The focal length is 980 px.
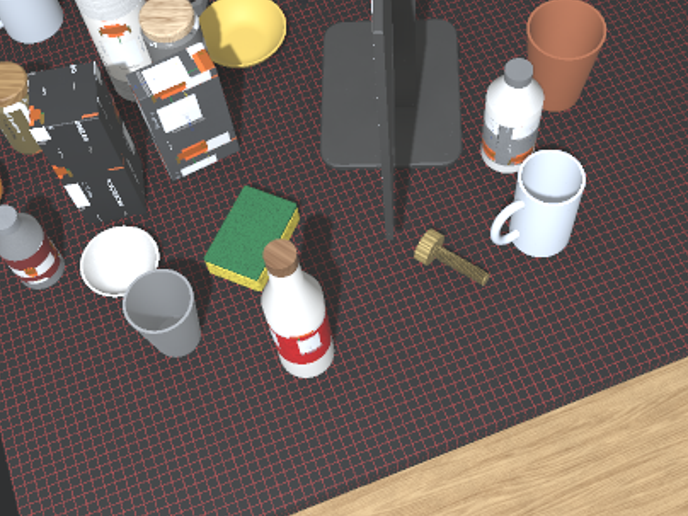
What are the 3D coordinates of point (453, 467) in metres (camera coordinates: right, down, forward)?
(0.213, 0.405, 1.880)

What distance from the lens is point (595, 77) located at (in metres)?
1.208

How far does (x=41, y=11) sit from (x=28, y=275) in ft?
1.225

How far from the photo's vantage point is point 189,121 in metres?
1.105

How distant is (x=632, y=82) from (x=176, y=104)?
0.554 metres

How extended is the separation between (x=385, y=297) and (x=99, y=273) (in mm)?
329

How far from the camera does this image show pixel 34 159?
120.9 centimetres

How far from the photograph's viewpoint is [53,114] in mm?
996

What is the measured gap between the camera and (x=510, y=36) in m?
1.246

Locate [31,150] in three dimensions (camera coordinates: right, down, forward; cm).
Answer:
(-38.0, -13.0, 119.9)

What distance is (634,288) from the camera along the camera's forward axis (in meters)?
1.074

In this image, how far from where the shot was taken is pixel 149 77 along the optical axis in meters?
1.051

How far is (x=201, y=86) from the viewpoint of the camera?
106.6 centimetres

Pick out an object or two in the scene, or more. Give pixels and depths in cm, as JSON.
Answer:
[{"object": "bowl", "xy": [242, 29], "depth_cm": 127.5}, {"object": "bottle", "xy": [295, 312], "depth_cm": 91.7}, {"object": "bolt", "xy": [436, 251], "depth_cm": 108.4}, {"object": "mug", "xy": [537, 218], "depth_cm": 102.8}]
